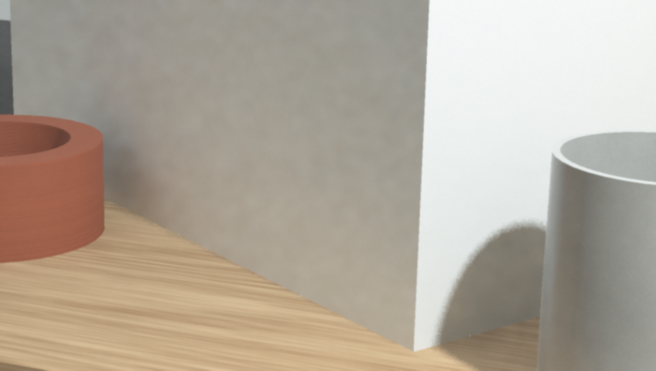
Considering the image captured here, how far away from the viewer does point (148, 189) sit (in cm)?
72.7

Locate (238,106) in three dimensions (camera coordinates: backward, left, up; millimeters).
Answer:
(-646, 42, 37)

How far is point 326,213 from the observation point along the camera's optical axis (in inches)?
23.72

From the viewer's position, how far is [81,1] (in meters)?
0.758

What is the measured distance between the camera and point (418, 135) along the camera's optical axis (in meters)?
0.545

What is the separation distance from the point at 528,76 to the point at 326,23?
8.8 cm

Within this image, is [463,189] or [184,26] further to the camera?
[184,26]

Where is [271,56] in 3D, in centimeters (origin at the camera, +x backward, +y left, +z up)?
(-61.9, 2.5, 5.8)

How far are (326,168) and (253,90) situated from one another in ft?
0.203

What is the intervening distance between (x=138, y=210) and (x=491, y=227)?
23.5 centimetres

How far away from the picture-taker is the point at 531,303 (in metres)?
0.604

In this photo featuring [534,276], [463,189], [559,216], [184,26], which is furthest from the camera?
[184,26]

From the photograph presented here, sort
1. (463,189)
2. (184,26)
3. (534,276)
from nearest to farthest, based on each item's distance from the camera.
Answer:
1. (463,189)
2. (534,276)
3. (184,26)

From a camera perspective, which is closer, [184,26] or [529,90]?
[529,90]

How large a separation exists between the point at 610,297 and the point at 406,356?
0.105m

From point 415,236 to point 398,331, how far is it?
44 mm

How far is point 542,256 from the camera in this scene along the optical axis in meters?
0.601

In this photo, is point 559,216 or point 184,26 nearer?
point 559,216

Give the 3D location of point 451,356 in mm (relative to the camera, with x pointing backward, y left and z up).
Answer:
(-563, -50, -70)

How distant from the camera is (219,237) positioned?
677 mm

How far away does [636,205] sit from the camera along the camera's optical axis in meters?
0.475

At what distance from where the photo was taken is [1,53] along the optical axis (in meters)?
5.264

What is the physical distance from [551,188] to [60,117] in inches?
14.75
